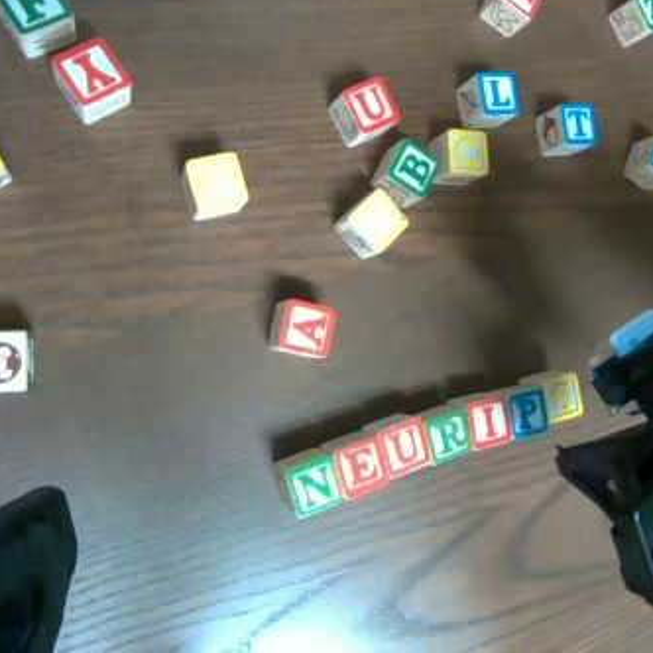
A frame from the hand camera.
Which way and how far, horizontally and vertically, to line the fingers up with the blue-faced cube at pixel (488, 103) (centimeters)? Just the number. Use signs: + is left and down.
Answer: (-7.5, -0.1)
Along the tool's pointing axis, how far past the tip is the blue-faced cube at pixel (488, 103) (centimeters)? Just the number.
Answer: 38.0
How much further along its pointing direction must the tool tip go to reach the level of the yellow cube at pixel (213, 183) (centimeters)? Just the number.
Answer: 28.3
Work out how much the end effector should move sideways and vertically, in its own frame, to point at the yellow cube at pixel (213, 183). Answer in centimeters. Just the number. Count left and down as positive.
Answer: (9.4, 2.8)
